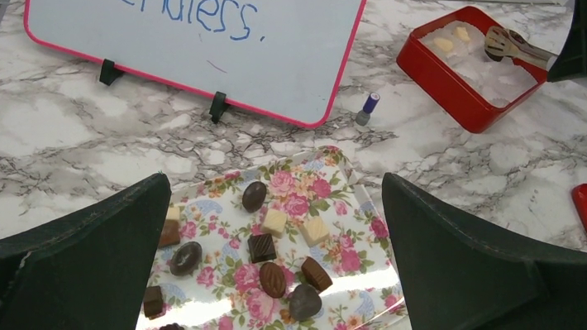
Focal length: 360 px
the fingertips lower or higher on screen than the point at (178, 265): higher
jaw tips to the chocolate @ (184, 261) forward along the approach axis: 5.1 cm
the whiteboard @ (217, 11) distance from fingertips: 34.7 cm
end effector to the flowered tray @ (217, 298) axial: 2.3 cm
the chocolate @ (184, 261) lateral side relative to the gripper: left
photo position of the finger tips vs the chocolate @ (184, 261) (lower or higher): higher
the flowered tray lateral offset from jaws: 6.7 cm left
